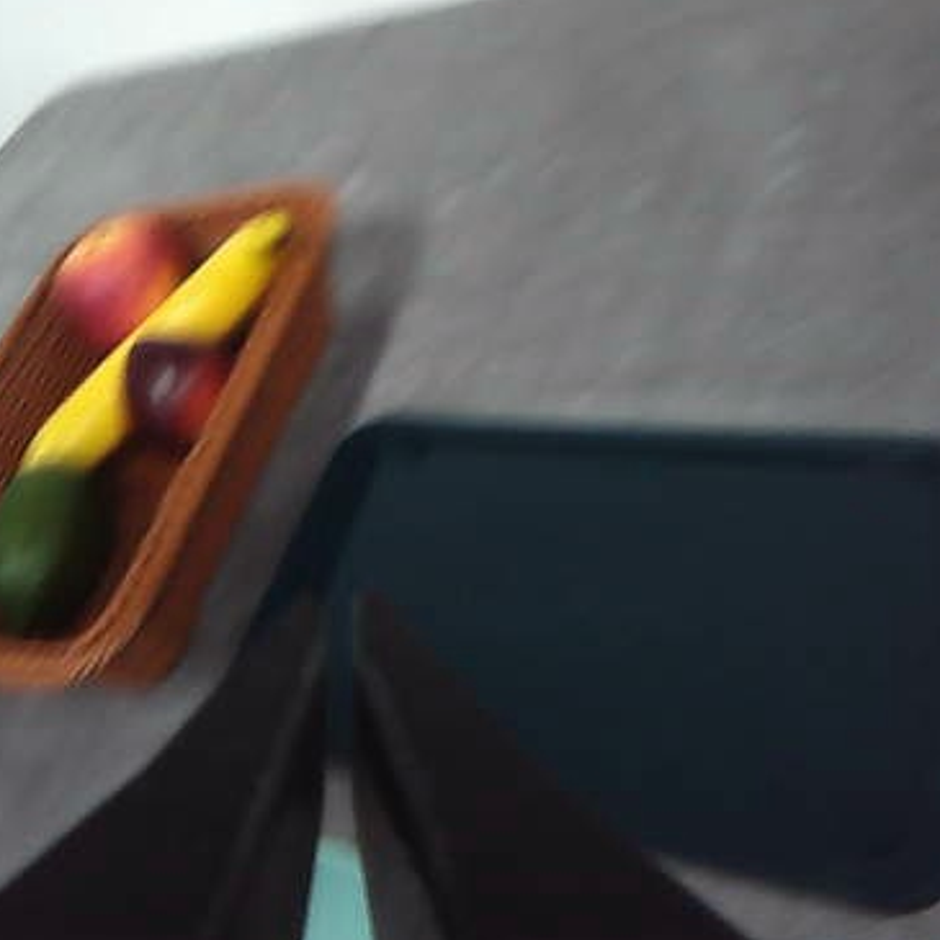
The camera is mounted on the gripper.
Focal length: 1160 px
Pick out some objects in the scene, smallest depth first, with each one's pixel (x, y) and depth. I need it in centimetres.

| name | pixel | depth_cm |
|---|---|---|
| red apple | [173, 387] | 53.3 |
| yellow banana | [233, 279] | 56.5 |
| red apple | [117, 274] | 60.2 |

